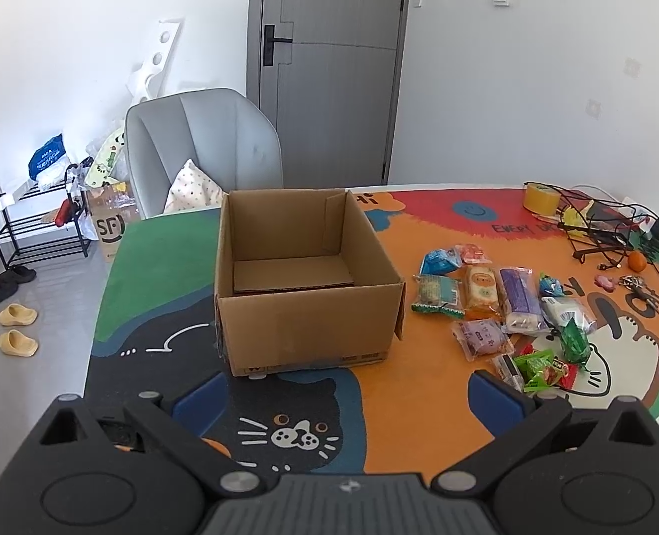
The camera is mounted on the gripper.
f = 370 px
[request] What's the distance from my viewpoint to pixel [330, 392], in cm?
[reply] 30.9 cm
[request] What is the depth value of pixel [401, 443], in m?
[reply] 0.268 m
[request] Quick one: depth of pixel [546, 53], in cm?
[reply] 90.6 cm
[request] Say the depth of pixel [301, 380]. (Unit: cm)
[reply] 32.0 cm
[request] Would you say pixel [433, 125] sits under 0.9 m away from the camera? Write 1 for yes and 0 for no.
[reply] 0
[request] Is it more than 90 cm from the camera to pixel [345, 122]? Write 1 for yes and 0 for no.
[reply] 1
